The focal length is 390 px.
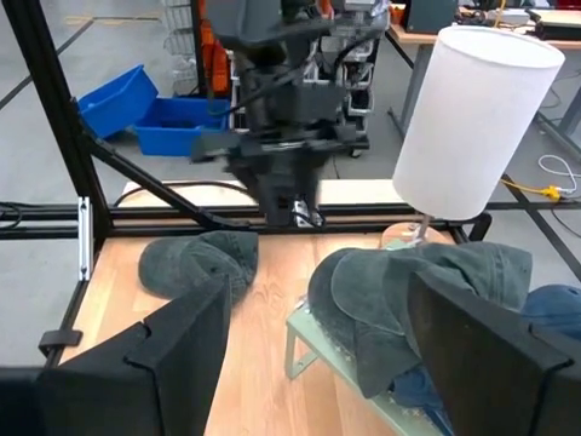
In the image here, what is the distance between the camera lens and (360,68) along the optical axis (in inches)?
90.24

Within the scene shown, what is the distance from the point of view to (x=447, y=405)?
0.09 meters

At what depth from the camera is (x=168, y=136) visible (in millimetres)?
2463

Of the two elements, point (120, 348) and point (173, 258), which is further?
point (173, 258)

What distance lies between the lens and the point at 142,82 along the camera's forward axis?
2.55 metres

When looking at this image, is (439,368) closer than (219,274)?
Yes

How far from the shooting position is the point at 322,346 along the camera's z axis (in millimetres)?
464

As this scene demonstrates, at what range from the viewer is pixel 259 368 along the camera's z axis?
0.60 m

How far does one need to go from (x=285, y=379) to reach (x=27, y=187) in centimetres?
231.0

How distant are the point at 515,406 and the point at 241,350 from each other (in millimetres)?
596

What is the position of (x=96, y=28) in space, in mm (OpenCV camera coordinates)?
(-2188, -2133, 4295)

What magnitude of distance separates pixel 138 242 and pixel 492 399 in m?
0.80

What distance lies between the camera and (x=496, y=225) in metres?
2.21

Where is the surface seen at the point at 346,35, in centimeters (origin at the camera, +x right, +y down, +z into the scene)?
(31.0, -100.9, 215.9)

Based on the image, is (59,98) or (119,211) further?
(119,211)

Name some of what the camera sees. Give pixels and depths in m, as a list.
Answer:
- hats (373, 296): 0.440 m

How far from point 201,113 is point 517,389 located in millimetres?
2817

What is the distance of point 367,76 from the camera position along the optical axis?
2.32m
